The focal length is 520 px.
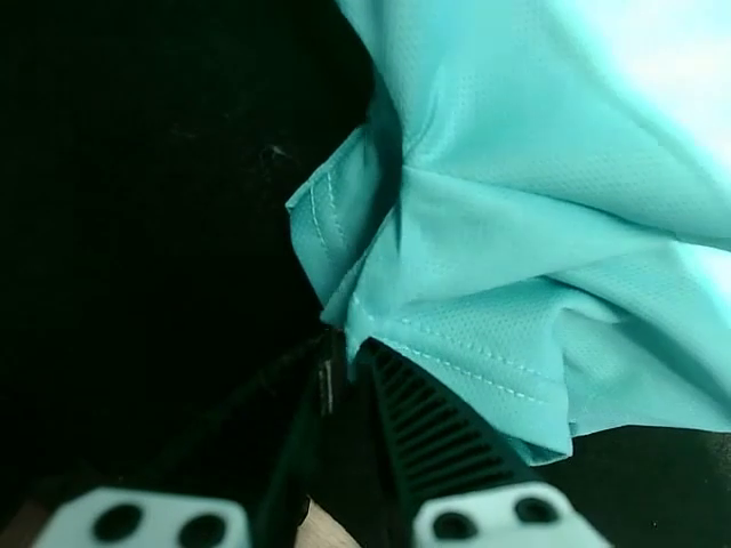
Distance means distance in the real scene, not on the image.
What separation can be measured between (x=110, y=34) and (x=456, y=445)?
0.131m

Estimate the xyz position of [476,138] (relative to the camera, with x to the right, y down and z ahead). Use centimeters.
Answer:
(2.8, -3.1, 12.5)

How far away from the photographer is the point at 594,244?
13.0cm

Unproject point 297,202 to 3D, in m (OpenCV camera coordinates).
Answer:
(-0.018, -0.018, 0.147)

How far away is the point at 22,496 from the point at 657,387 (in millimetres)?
233

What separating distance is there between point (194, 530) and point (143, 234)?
10.8cm

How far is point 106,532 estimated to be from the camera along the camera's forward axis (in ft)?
0.234

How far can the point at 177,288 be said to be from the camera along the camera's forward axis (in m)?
0.167

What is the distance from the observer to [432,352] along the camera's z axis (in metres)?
0.147

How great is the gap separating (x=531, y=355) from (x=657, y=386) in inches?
1.64

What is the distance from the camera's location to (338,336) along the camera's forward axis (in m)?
0.134

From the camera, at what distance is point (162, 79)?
0.141 m

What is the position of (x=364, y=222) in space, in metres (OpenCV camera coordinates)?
(0.001, -0.012, 0.140)

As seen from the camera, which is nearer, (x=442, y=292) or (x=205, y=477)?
(x=205, y=477)

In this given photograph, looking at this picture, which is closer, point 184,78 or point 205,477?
point 205,477

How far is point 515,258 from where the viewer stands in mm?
131

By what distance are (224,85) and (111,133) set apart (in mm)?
36

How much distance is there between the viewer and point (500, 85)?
122 millimetres

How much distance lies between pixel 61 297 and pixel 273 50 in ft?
0.342

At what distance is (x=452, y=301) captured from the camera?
0.142 metres
